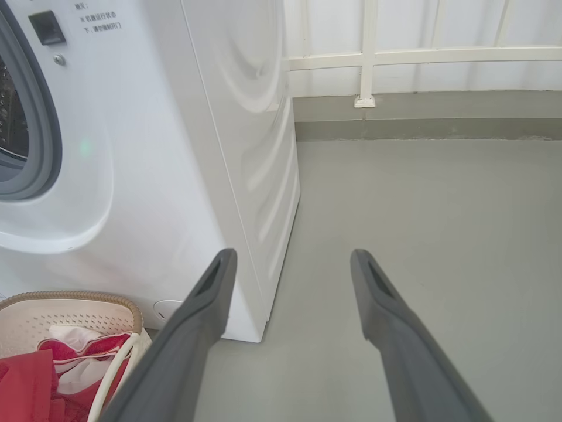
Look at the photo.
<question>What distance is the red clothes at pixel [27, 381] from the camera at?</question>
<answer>Maybe 0.279 metres.</answer>
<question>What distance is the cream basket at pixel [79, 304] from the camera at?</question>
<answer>Maybe 0.420 metres.</answer>
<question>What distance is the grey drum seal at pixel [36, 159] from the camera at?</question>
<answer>Maybe 0.284 metres.</answer>
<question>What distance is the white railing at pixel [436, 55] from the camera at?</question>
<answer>Maybe 0.808 metres.</answer>
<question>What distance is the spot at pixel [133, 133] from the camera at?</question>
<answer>Maybe 0.225 metres.</answer>
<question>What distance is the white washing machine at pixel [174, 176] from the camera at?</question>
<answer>Maybe 0.246 metres.</answer>
